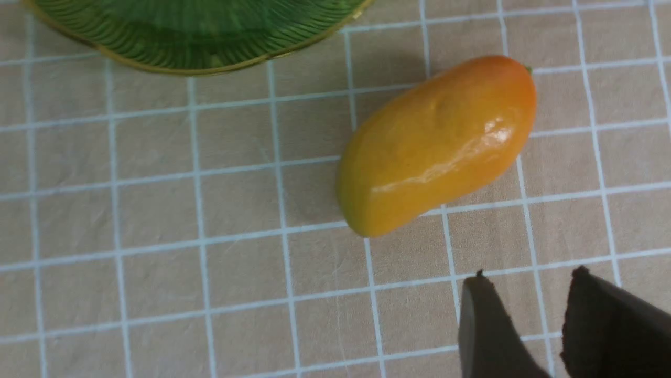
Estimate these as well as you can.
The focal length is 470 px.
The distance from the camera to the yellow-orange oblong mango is 23.4 cm.
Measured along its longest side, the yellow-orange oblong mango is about 11.4 cm.
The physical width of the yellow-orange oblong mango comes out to 6.1 cm.
